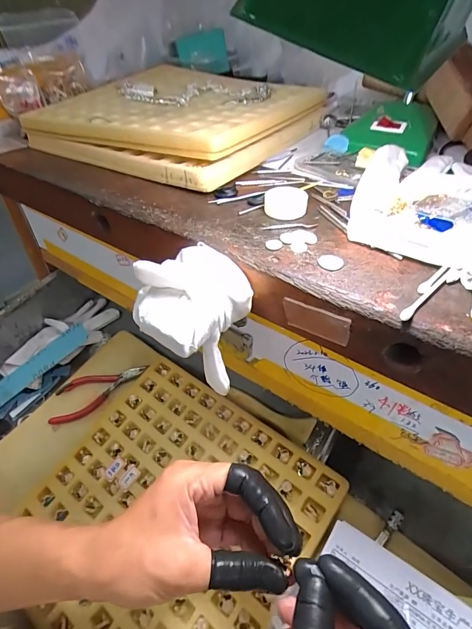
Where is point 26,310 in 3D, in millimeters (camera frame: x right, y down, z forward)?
(-290, -5, 492)

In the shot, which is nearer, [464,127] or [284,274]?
[284,274]

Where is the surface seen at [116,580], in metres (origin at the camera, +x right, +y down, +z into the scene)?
(-0.071, 0.157, 0.210)

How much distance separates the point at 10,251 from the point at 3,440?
142.1 centimetres

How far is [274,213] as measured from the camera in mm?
270

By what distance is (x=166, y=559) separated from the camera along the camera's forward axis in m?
0.213

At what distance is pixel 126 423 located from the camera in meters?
0.405

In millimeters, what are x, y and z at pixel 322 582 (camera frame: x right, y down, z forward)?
(50, 155, 206)

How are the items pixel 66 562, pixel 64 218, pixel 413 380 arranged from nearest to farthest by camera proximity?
pixel 413 380
pixel 66 562
pixel 64 218

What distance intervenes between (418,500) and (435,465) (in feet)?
0.404

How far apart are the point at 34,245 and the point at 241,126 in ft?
1.122

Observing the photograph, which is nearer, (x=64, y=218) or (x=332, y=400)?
(x=332, y=400)

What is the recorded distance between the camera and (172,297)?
0.226 m

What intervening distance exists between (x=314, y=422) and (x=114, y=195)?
302 mm

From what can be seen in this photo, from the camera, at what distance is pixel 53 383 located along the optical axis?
48.9 cm

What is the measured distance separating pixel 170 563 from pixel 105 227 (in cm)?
25.7

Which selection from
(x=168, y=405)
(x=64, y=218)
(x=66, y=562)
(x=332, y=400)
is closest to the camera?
(x=66, y=562)

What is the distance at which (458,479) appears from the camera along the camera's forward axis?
24.3cm

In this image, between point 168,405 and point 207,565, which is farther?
point 168,405

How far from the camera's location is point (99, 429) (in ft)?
1.338

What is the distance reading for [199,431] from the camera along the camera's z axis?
388 mm

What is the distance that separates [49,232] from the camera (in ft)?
1.426

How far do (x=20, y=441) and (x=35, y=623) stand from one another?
189 millimetres
